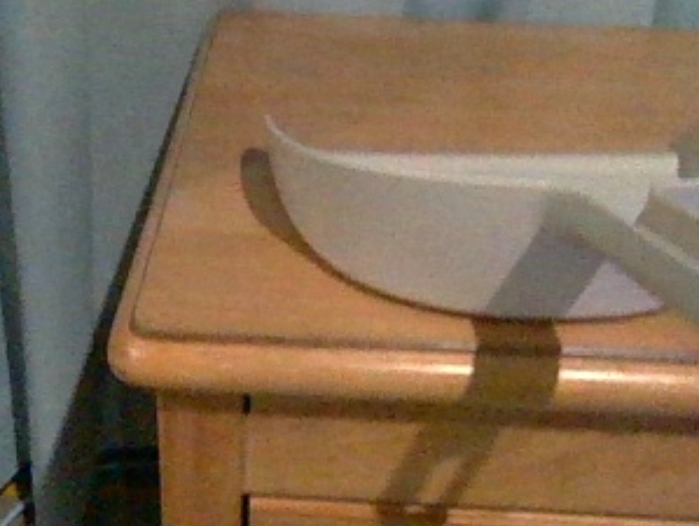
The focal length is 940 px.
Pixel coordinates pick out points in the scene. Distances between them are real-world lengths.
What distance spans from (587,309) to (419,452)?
9.0cm

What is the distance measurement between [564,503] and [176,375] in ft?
0.587

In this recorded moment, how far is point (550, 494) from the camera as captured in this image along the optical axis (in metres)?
0.412

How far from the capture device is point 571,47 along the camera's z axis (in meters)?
0.685

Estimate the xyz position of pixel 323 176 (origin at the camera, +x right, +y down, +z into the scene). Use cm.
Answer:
(-1.1, -3.5, 37.8)

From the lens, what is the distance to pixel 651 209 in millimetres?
362

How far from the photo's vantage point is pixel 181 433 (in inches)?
15.29

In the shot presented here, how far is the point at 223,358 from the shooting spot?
36.7cm

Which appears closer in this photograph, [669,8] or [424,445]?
[424,445]

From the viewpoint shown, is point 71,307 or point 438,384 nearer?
point 438,384

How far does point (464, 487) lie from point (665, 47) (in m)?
0.423

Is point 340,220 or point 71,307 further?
point 71,307

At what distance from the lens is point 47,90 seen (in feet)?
2.004

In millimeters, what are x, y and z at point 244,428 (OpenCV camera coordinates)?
(-44, 69, 388)

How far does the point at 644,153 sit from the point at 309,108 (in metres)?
0.193

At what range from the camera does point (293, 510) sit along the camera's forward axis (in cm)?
41.4

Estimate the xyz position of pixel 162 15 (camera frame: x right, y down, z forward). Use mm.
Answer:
(-138, -182, 673)

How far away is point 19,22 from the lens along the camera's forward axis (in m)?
0.582

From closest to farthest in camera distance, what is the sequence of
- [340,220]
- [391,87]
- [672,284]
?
[672,284] < [340,220] < [391,87]

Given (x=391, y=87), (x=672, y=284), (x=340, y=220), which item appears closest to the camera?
(x=672, y=284)

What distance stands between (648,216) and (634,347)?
0.178 feet

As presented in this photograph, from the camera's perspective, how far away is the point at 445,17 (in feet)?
2.361

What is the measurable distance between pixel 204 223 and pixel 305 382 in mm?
110
